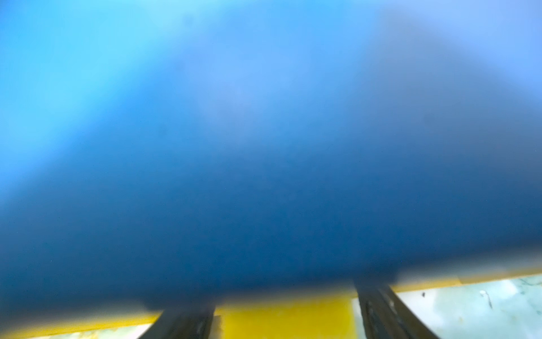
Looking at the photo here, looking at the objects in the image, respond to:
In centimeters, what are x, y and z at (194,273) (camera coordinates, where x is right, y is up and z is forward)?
(-4.0, -4.7, 8.9)

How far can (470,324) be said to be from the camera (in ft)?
0.381

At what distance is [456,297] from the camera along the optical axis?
0.405ft

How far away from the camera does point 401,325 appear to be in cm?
6.6

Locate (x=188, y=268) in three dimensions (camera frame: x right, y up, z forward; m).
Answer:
(-0.047, -0.050, 0.099)

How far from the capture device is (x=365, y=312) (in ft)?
0.294

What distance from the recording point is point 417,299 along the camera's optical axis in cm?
12.4

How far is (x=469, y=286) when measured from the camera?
0.126m

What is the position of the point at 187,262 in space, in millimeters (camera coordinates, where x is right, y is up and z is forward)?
(-49, -48, 100)

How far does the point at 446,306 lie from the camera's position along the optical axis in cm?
12.1

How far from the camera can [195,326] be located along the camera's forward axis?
88 mm

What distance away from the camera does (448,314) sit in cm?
11.9
